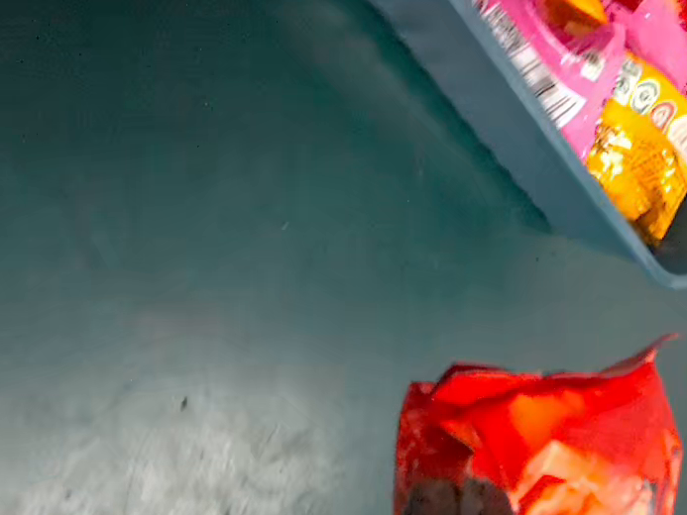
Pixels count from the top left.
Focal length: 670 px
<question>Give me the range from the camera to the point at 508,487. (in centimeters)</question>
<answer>10.1 cm.</answer>
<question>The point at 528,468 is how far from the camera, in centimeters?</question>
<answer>10.3 cm.</answer>
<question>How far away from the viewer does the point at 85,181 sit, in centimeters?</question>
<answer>18.9 cm.</answer>
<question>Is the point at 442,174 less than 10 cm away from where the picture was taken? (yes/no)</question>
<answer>No.</answer>
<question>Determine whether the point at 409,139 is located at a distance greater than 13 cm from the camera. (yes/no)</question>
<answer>Yes.</answer>
